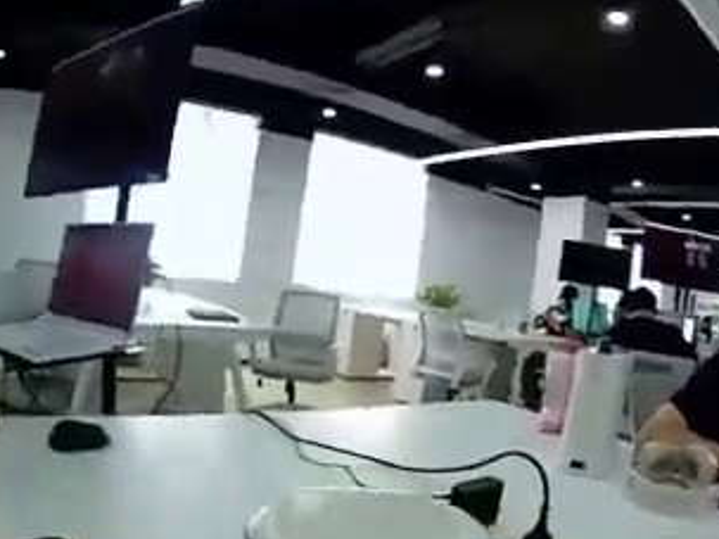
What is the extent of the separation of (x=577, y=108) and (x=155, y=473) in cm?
467.5

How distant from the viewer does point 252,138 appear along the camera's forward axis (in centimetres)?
505.5

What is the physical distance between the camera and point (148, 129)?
856 millimetres

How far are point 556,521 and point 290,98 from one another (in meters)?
5.179

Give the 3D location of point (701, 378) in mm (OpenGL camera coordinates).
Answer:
(746, -215, -890)

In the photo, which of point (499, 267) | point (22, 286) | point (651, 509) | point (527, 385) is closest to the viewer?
point (651, 509)

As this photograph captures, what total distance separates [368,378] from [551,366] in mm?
3928

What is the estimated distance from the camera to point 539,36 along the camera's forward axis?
10.657ft

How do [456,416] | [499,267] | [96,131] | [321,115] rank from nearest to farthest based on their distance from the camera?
1. [96,131]
2. [456,416]
3. [321,115]
4. [499,267]

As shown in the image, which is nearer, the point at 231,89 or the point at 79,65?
the point at 79,65

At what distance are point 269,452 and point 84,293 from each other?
593 millimetres

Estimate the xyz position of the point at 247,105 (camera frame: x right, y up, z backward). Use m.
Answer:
(-1.160, 1.733, -4.967)

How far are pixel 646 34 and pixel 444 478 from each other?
3357 millimetres

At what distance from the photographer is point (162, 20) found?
884mm

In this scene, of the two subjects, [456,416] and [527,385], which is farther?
[527,385]

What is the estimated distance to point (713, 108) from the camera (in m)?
3.270

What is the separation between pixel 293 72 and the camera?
4.390 m

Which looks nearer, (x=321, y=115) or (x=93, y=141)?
(x=93, y=141)

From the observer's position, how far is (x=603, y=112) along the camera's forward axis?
415.9 cm

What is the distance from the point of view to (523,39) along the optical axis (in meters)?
3.364

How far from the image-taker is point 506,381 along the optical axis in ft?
12.560

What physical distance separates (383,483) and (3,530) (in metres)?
0.507

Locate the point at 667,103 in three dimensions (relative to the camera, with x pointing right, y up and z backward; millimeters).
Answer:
(2565, 1511, -3515)
